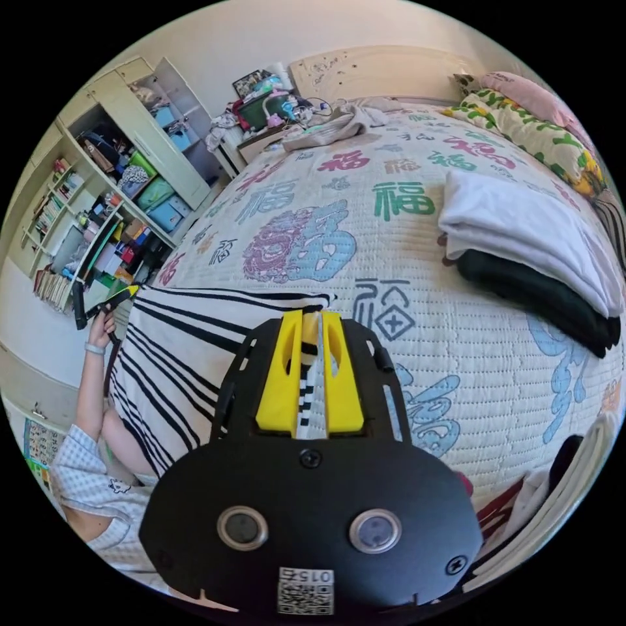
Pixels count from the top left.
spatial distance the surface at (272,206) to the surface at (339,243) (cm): 23
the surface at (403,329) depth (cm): 17
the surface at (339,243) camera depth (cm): 25
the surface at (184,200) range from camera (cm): 160
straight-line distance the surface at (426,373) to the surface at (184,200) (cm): 263
